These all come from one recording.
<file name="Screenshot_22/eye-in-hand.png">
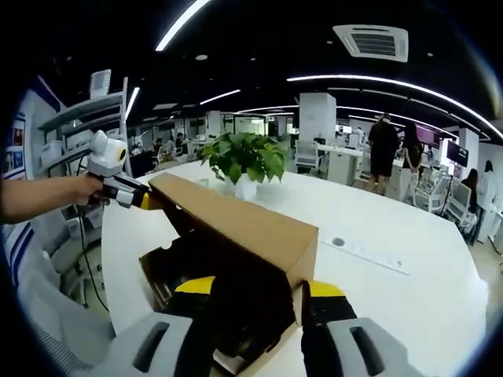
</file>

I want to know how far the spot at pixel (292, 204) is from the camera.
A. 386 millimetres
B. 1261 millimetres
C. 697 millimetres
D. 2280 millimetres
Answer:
C.
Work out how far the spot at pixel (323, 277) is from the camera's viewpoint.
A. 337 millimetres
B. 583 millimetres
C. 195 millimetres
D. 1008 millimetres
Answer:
A.
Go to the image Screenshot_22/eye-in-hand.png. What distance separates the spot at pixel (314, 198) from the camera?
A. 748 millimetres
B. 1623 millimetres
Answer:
A.
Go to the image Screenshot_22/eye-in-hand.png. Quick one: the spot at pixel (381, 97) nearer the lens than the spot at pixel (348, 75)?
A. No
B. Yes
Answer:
A.
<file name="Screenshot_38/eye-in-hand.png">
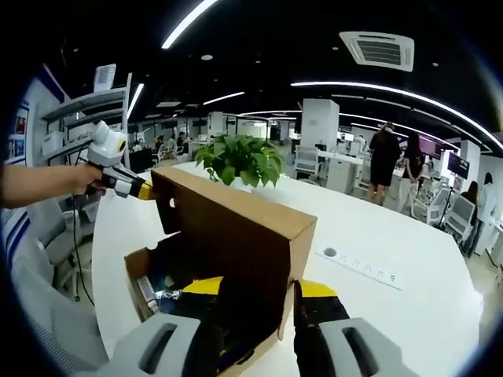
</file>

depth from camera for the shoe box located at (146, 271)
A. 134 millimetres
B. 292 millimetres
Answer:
B.
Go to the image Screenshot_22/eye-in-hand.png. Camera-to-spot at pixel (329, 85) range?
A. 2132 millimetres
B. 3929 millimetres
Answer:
B.
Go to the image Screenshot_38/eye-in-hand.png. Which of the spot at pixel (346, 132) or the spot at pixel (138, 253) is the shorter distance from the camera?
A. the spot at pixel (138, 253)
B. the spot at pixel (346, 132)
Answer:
A.
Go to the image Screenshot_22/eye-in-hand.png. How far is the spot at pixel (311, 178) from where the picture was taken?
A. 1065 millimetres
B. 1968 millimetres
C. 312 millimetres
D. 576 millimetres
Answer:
A.
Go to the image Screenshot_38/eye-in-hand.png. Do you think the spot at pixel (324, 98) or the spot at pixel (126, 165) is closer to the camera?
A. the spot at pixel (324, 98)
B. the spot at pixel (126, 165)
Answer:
B.
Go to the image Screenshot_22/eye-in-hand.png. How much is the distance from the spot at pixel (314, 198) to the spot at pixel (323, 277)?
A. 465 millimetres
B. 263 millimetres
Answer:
A.
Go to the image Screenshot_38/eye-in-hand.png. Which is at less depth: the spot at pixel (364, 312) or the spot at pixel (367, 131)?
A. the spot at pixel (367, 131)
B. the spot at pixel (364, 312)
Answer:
B.
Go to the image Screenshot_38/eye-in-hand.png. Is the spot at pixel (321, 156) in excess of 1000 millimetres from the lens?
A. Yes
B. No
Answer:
A.
